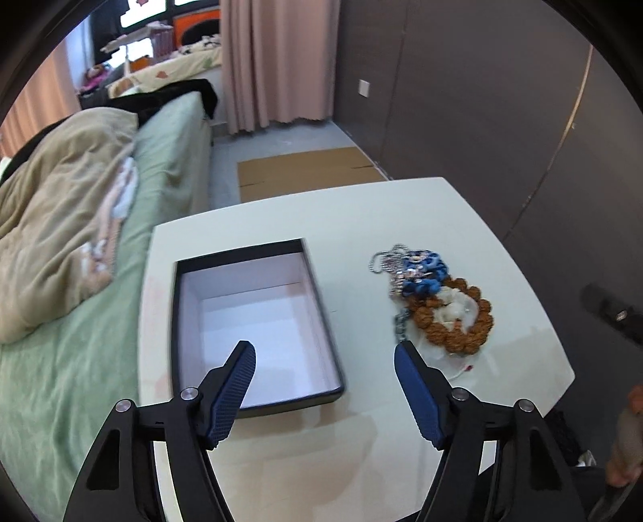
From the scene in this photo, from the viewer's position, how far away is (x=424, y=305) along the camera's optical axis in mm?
203

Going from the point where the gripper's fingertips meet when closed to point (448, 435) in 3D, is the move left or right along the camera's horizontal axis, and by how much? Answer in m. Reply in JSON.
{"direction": "right", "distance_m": 0.039}

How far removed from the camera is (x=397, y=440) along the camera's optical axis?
0.520ft

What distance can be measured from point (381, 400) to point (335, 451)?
0.056 meters

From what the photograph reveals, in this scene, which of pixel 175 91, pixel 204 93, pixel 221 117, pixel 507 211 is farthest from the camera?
pixel 221 117

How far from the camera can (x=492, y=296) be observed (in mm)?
235

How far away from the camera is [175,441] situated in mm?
49

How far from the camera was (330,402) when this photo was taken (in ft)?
0.568

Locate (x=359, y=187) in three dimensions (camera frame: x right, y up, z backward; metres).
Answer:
(0.051, 0.130, -0.330)

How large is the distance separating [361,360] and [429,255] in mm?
128

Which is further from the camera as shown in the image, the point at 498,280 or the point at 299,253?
the point at 498,280

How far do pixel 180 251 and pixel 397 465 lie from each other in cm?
30.5

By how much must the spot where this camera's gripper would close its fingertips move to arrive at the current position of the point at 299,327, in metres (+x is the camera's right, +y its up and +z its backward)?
(-0.021, -0.008, -0.081)

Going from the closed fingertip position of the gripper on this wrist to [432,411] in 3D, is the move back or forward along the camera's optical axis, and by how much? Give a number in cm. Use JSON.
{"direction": "back", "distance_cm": 6.0}

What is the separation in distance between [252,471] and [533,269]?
0.751 meters

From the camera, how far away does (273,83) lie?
1.137 metres

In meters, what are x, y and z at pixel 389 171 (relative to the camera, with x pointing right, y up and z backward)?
(0.322, 0.529, -1.106)

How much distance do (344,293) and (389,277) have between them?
51mm

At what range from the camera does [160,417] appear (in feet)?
0.197

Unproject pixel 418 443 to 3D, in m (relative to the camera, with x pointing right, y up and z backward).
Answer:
(0.076, -0.131, -0.156)

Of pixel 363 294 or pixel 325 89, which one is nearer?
pixel 363 294

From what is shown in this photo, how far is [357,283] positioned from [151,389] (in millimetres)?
222

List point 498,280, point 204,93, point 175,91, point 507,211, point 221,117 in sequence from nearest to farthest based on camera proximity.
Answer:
point 498,280 → point 507,211 → point 175,91 → point 204,93 → point 221,117

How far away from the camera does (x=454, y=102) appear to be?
0.578m

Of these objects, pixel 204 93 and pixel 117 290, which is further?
pixel 204 93

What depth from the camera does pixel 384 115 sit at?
0.972 meters

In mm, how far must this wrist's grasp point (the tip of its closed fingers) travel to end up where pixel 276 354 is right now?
82
